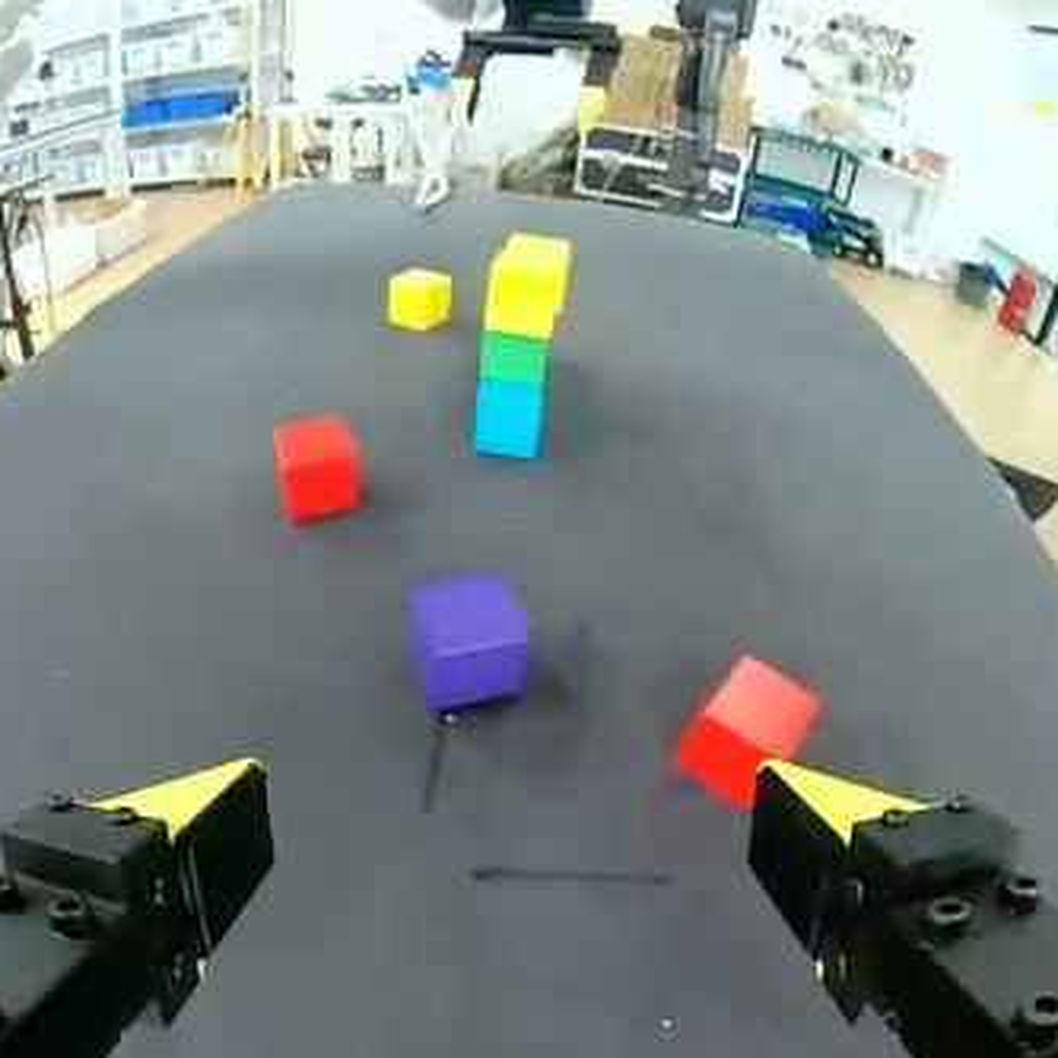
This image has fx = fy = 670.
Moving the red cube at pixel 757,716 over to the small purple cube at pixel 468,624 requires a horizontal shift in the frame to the left.
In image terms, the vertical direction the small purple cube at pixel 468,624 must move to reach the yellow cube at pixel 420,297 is up.
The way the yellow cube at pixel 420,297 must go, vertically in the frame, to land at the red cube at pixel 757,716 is down.
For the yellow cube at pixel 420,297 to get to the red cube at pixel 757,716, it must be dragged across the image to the right.
